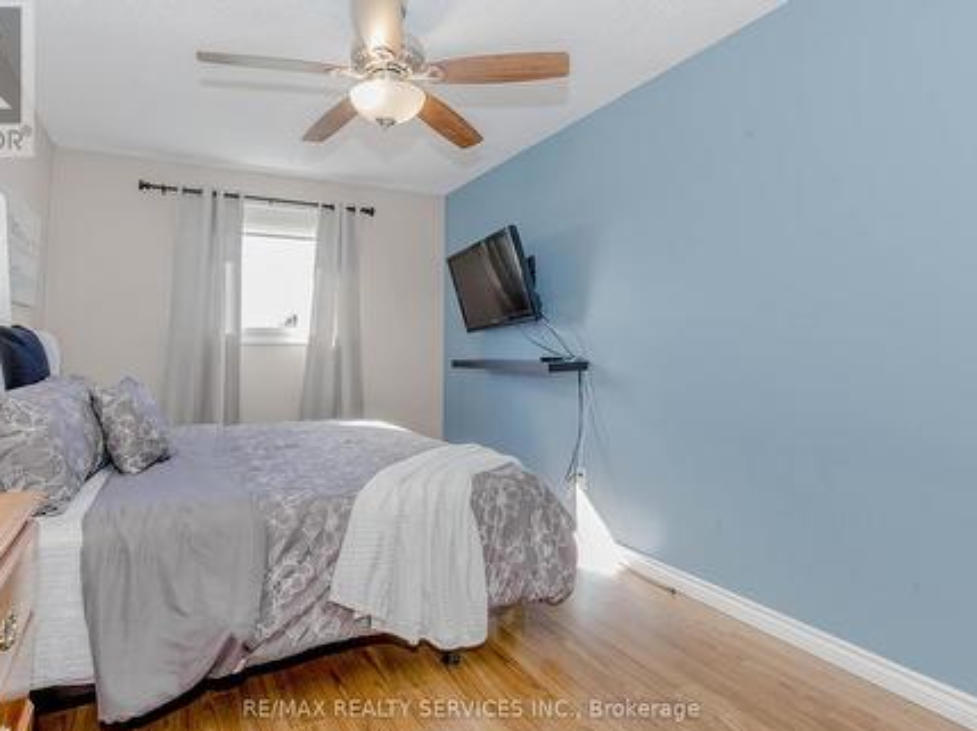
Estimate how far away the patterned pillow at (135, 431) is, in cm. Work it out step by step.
Endpoints: (120, 379), (147, 469)
Actual size ≈ 33.6 cm
Apparent size = sqrt((147 - 120)^2 + (469 - 379)^2) = 94 px
Focal length ≈ 590 px
Distance from the camera = focal length * actual size / apparent size = 590 * 33.6 / 94 = 210.9 cm
